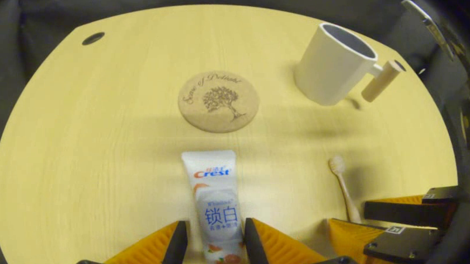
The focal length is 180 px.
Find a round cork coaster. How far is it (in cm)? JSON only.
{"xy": [217, 99], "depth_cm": 19.7}
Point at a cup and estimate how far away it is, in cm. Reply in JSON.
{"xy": [339, 58], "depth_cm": 13.9}
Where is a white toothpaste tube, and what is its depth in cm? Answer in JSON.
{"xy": [209, 164], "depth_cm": 15.8}
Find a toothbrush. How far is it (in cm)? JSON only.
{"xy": [337, 164], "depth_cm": 17.3}
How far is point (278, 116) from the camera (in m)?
0.20
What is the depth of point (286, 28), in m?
0.31
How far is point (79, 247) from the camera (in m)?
0.12
